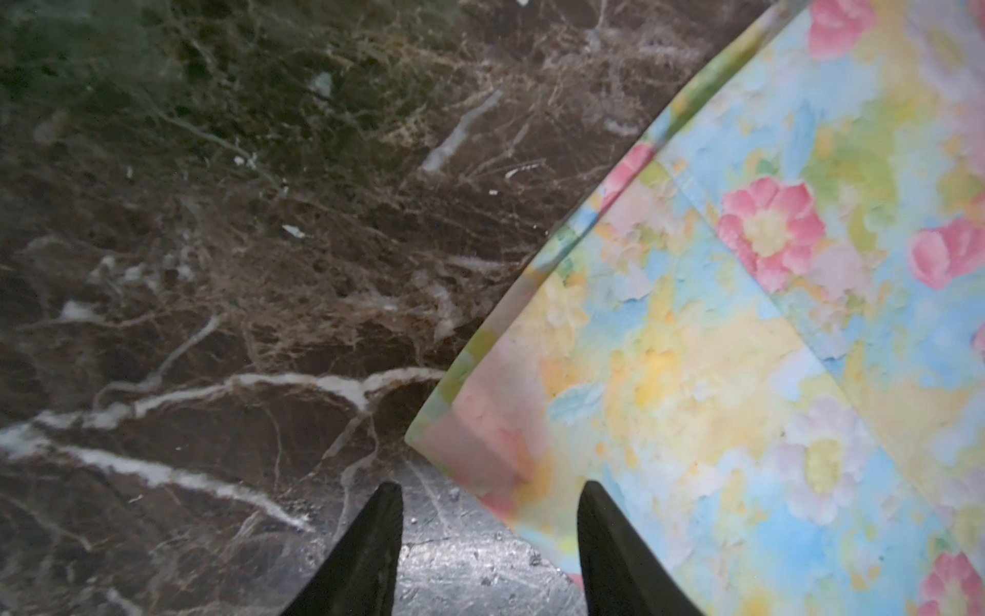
Input: How far forward must the end effector still travel before its fingertips draw level with the cloth at 747,373?
Output: 5.0 cm
Input: Gripper needs to face the cloth at 747,373. What's the shift across and up/down?
Output: 10.4 cm right, 0.3 cm up
